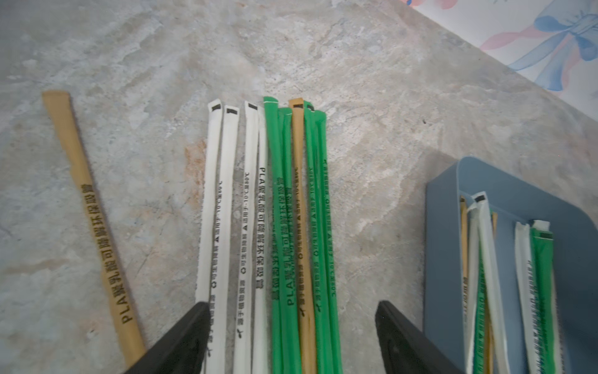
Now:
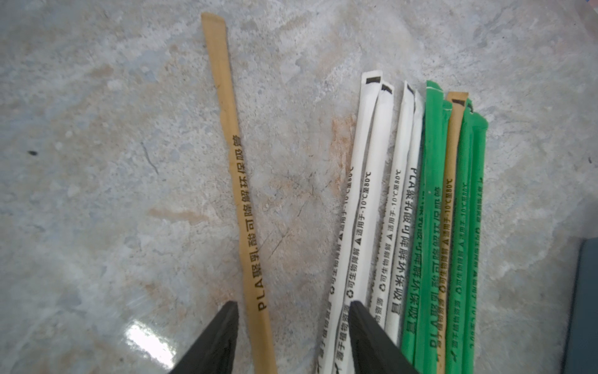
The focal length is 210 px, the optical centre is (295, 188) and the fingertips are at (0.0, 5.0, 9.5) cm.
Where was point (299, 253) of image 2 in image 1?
[165, 265]
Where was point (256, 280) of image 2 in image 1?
[118, 298]
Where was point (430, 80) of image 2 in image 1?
[268, 96]
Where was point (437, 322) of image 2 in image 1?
[293, 284]
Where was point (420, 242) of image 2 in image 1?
[274, 224]
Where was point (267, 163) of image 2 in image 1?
[124, 199]
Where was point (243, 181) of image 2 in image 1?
[95, 219]
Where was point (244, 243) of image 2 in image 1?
[103, 271]
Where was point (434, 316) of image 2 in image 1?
[288, 279]
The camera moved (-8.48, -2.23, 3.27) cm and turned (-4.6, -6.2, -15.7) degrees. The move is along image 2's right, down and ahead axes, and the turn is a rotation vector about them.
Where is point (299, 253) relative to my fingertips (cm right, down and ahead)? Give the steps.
Same point in image 1: (165, 265)
Lens distortion: small
Corrected for the turn = (165, 265) rotated by (4.6, 6.2, 15.7) degrees = (184, 211)
Disparity in x = 184 − 299 = -115 px
Pixels from centre = 184 − 295 = -111 px
Depth = (focal length × move right − pixels from centre × move ahead) ÷ disparity = (210 × (-8.48) − (-111) × 3.27) ÷ (-115) = (-1780.8 − (-362.97)) ÷ (-115) = -1417.83 ÷ (-115) = 12.3 cm
Right of the camera ≈ 0.2 cm
Down from the camera ≈ 3.5 cm
Offset = (right, down, depth) − fingertips = (0.2, 3.5, 12.3) − (0.0, 5.0, 9.5) = (0.2, -1.5, 2.8) cm
Is that point where the fingertips would close? no
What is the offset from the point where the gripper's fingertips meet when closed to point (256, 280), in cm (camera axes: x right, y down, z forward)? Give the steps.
Same point in image 1: (118, 298)
Lens distortion: small
Corrected for the turn = (118, 298) rotated by (4.6, 6.2, 15.7) degrees = (140, 227)
Disparity in x = 140 − 256 = -116 px
Pixels from centre = 140 − 295 = -155 px
Depth = (focal length × move right − pixels from centre × move ahead) ÷ disparity = (210 × (-8.48) − (-155) × 3.27) ÷ (-116) = (-1780.8 − (-506.85)) ÷ (-116) = -1273.95 ÷ (-116) = 11.0 cm
Right of the camera ≈ -2.0 cm
Down from the camera ≈ 4.4 cm
Offset = (right, down, depth) − fingertips = (-2.0, 4.4, 11.0) − (0.0, 5.0, 9.5) = (-2.0, -0.6, 1.5) cm
Is that point where the fingertips would close? no
